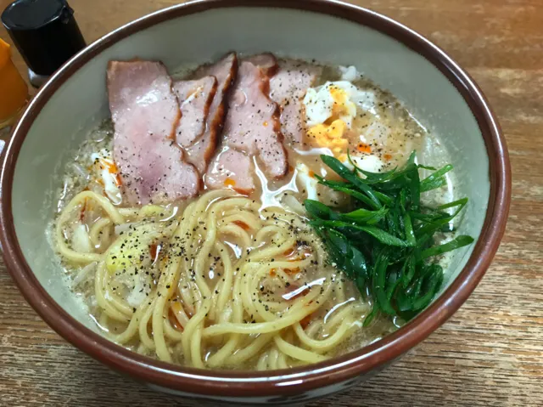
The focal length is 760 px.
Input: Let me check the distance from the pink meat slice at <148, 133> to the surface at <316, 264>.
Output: Roughly 8.9 centimetres in a straight line.
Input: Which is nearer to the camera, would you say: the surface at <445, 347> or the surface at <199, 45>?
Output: Pretty sure it's the surface at <445, 347>.
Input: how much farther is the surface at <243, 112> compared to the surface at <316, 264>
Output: Just about 4.2 centimetres.
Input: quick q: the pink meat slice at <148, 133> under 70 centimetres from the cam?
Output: Yes
